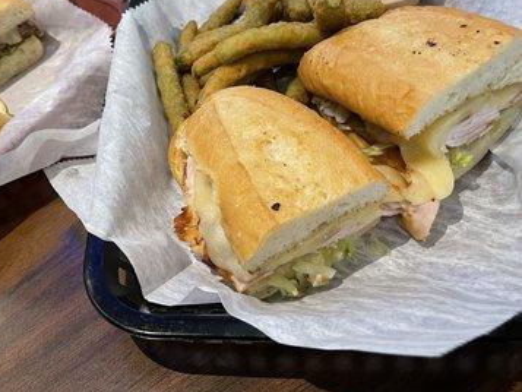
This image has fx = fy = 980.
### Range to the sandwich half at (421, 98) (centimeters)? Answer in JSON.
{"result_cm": 48.3}

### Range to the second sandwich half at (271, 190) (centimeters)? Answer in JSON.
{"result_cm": 47.1}

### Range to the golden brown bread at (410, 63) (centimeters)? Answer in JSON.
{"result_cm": 49.5}

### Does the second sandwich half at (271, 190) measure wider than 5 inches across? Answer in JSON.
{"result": false}

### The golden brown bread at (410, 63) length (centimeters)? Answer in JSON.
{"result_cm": 11.1}

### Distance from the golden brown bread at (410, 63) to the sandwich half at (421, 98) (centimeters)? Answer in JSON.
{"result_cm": 2.3}

